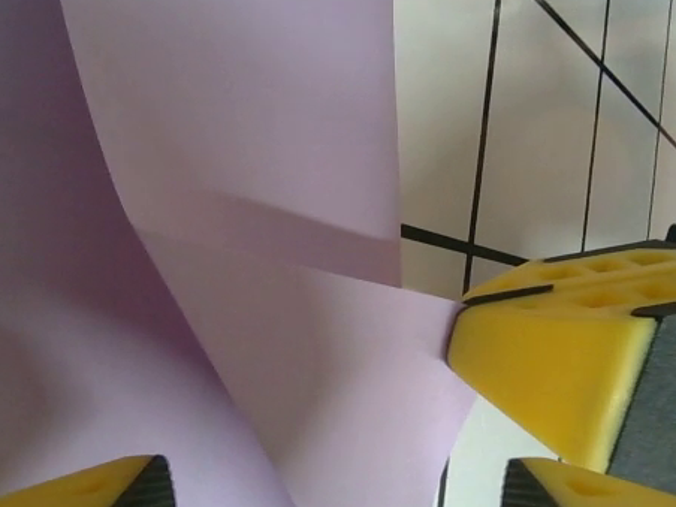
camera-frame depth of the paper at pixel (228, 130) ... 124 millimeters
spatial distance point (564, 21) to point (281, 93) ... 165 millimeters
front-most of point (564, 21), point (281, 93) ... Point (281, 93)
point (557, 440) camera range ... 119 millimeters
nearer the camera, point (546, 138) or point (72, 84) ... Point (72, 84)
